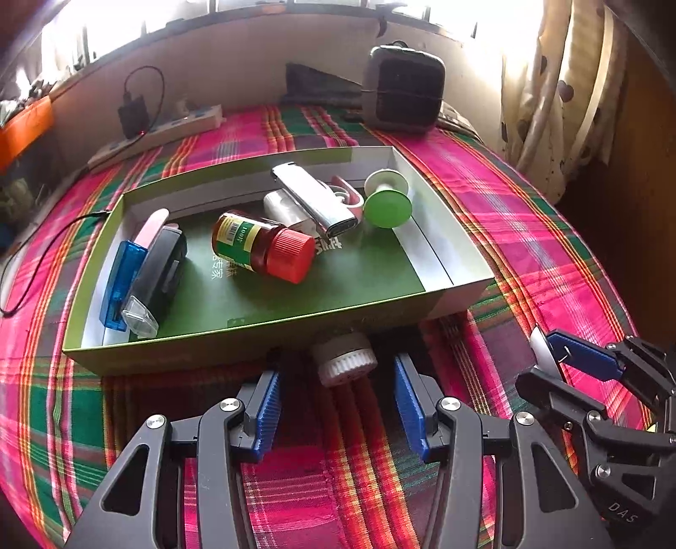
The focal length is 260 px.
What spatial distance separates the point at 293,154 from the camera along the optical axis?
0.185 meters

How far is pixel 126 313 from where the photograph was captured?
0.102 metres

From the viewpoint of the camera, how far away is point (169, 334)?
0.125 m

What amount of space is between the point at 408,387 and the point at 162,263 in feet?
0.469

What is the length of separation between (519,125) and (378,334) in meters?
0.547

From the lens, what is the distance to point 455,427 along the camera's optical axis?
66mm

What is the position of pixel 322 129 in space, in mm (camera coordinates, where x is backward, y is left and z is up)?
(-311, 21, 217)

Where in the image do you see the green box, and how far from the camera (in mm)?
(177,353), 99 mm

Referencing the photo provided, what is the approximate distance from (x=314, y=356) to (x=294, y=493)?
67mm

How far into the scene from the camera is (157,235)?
0.135m

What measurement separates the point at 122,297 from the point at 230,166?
0.415ft

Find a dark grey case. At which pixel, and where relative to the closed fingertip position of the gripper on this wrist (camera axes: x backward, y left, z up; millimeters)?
(403, 95), offset (-143, -90, 293)

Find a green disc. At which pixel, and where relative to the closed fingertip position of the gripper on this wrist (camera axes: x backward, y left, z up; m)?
(386, 207), offset (-0.039, -0.034, 0.089)

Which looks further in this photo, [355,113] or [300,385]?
[355,113]

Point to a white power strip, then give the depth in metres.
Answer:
(169, 131), 0.288 metres

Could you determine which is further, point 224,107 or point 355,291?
point 224,107

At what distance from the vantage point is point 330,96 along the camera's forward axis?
1.253ft

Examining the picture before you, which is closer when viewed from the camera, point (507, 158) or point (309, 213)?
point (309, 213)

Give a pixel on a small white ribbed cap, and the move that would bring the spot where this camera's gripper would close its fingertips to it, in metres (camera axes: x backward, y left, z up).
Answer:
(345, 363), offset (0.028, -0.003, 0.004)

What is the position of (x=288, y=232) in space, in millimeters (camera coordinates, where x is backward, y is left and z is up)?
(-136, 26, 29)

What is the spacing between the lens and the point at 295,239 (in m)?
0.134

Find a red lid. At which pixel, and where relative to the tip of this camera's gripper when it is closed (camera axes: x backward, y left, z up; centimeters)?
(291, 255), offset (-0.1, 2.3, 5.1)

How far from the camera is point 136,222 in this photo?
17.7 cm
